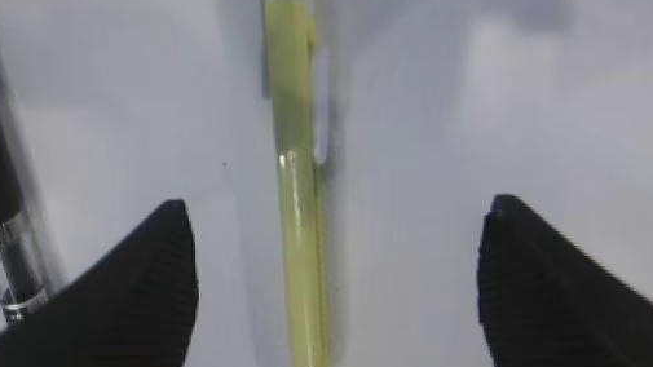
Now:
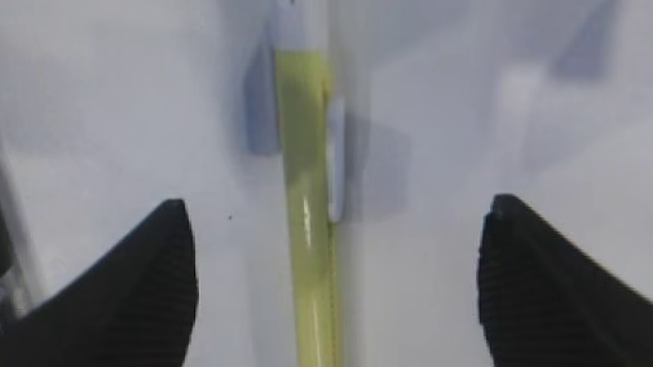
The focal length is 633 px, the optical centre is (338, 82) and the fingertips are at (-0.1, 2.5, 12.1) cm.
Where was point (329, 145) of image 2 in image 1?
[314, 95]
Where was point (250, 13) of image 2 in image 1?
out of view
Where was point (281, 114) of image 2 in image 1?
[270, 60]
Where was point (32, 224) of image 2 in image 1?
[40, 172]
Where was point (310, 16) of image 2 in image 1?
out of view
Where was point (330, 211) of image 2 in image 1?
[315, 155]
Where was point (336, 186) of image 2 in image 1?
[321, 132]
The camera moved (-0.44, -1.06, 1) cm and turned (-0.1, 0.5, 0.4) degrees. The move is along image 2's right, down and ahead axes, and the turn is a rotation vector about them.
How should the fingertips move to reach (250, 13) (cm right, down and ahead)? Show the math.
Same point in image 1: out of view, so can't triangulate
Depth ≈ 12.5 cm
Right of the camera = (x - centre x) · depth / focal length = (250 - 338) · 12.5 / 633 = -1.7 cm
Down from the camera = (y - centre y) · depth / focal length = (13 - 82) · 12.5 / 633 = -1.4 cm
Offset = (right, down, depth) - fingertips = (-1.7, -1.4, 12.5) - (-0.1, 2.5, 12.1) = (-1.6, -3.9, 0.4) cm
Would the fingertips close on that exact spot? no
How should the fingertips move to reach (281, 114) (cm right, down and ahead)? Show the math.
Same point in image 1: (270, 60)
Lens distortion: small
Without the rotation = (270, 60) rotated by (0.1, -0.5, -0.4) degrees = (264, 59)
Disparity in y = 59 - 114 = -55 px
Pixels from centre = 59 - 82 = -23 px
Depth = (focal length · move down - pixels from centre · move ahead) / disparity = (633 · (-1.06) - (-23) · 1) / (-55) = (-670.98 - (-23)) / (-55) = -647.98 / (-55) = 11.8 cm
Right of the camera = (x - centre x) · depth / focal length = (281 - 338) · 11.8 / 633 = -1.1 cm
Down from the camera = (y - centre y) · depth / focal length = (114 - 82) · 11.8 / 633 = 0.6 cm
Offset = (right, down, depth) - fingertips = (-1.1, 0.6, 11.8) - (-0.1, 2.5, 12.1) = (-1.0, -1.9, -0.3) cm
Would the fingertips close on that exact spot? no
